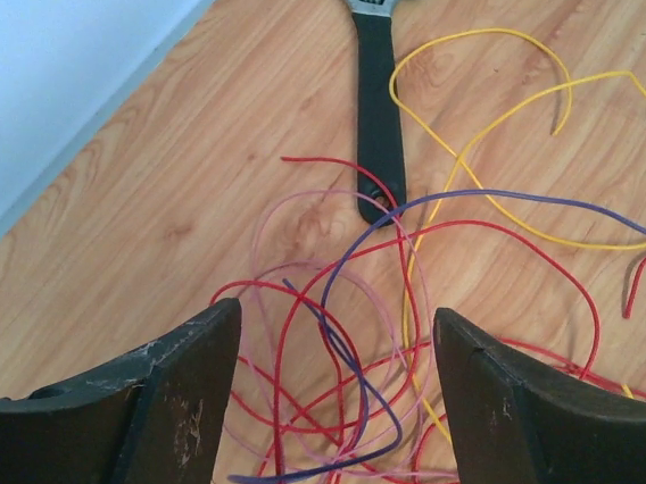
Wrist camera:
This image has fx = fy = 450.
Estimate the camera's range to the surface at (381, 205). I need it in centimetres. 22.3 centimeters.
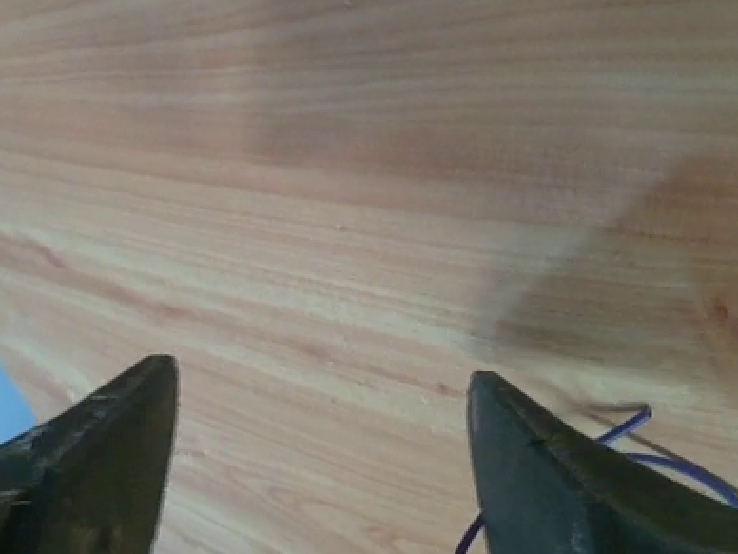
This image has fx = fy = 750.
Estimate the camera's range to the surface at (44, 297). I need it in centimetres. 27.2 centimeters.
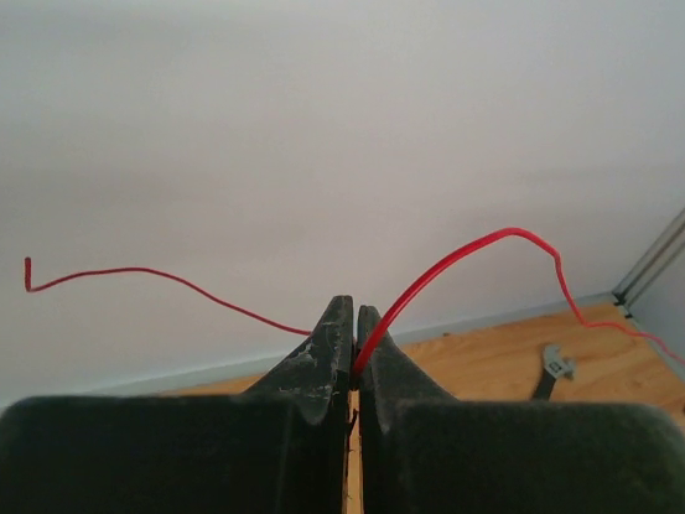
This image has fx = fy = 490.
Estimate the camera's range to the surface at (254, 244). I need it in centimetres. 50.1 centimeters.
